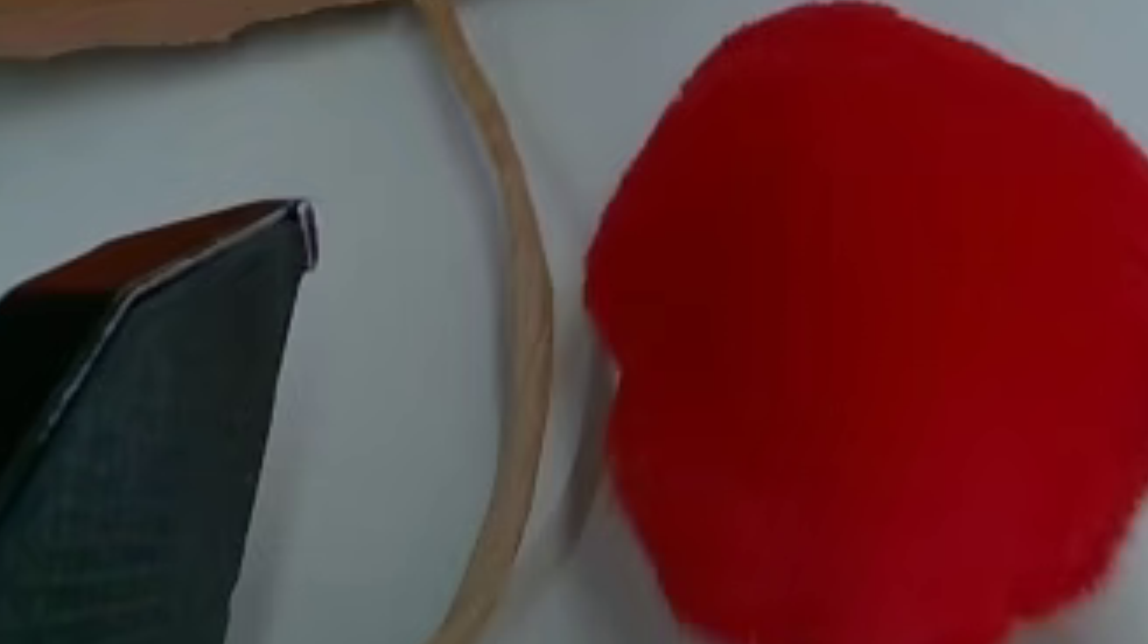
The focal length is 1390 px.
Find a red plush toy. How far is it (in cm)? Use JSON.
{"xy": [908, 334], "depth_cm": 10.9}
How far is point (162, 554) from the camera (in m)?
0.075
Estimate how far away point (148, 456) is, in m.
0.074
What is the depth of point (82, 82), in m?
0.168
